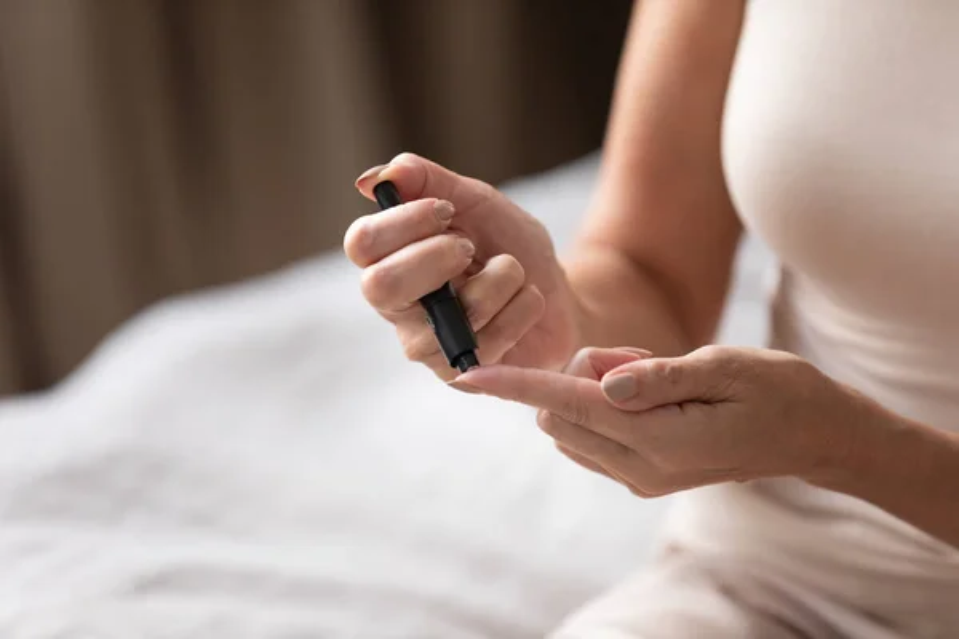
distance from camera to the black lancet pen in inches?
The camera is 32.7 in from the black lancet pen.
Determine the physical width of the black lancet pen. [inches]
Just about 0.6 in.
